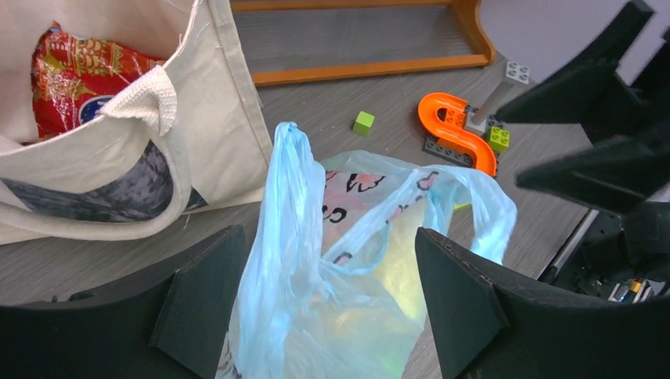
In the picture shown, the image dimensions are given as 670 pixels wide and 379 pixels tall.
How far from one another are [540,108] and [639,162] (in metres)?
0.100

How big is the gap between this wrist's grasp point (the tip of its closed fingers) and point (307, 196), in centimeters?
6.1

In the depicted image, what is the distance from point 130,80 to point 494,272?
0.468 m

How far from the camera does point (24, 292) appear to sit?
1.224 ft

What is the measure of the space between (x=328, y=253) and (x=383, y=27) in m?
0.568

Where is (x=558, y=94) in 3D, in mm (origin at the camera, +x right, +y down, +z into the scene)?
(190, -82, 288)

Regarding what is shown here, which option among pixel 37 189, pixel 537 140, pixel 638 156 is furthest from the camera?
pixel 537 140

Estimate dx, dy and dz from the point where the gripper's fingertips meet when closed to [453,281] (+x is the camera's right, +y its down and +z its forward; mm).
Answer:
(37, 8, -51)

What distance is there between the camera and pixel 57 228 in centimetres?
28.9

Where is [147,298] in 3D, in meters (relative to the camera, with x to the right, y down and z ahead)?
(-0.039, 0.023, 0.071)

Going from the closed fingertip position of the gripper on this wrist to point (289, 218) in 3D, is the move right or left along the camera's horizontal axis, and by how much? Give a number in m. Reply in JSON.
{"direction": "left", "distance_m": 0.023}

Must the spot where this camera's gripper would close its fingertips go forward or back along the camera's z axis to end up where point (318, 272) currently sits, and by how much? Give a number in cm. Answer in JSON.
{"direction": "forward", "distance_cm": 6.1}

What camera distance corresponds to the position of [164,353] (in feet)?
0.251

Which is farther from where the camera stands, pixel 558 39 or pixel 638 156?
pixel 558 39

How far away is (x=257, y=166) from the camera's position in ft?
1.329

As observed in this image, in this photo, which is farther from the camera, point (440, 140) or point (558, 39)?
point (558, 39)

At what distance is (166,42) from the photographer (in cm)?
40.5

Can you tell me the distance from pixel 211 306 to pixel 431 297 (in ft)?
0.241

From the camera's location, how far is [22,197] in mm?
263

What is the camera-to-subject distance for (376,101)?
1.915 ft

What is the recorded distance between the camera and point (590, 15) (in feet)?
1.897

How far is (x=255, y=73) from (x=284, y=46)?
0.271 feet

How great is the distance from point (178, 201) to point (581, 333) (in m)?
0.264

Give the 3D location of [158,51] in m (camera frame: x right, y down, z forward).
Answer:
(-0.220, -0.173, 0.422)

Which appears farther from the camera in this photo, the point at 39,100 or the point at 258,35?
the point at 258,35

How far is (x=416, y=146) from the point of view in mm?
558

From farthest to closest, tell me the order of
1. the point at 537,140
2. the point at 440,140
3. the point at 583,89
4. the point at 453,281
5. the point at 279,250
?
the point at 537,140 → the point at 440,140 → the point at 583,89 → the point at 279,250 → the point at 453,281
